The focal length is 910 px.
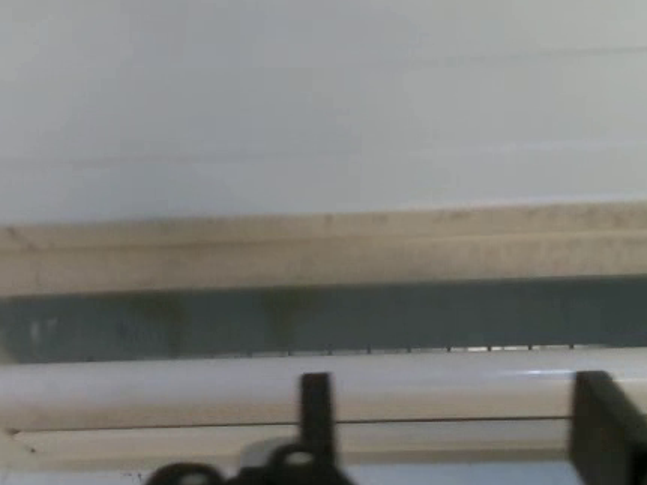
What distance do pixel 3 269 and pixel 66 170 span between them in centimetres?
4.4

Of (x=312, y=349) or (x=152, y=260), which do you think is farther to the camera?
(x=312, y=349)

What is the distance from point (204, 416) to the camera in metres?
0.28

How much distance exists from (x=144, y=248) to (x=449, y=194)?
10.1cm

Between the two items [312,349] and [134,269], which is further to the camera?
[312,349]

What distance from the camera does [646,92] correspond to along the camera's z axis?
0.942ft

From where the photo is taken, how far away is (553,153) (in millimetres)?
283

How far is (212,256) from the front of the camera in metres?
0.30

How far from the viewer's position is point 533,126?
0.29 m

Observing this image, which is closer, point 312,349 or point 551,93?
point 551,93

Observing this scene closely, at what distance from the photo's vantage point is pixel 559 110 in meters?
0.29

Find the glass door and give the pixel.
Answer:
(258, 320)

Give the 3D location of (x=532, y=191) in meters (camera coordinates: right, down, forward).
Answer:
(0.063, -0.016, 0.281)

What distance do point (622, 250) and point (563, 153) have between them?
0.130 ft

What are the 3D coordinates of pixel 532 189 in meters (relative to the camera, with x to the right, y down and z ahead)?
(0.064, -0.016, 0.281)

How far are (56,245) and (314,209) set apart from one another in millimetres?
87

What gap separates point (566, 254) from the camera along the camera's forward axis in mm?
300

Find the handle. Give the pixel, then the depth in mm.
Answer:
[110,392], 271 mm

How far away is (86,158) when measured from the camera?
0.29 metres
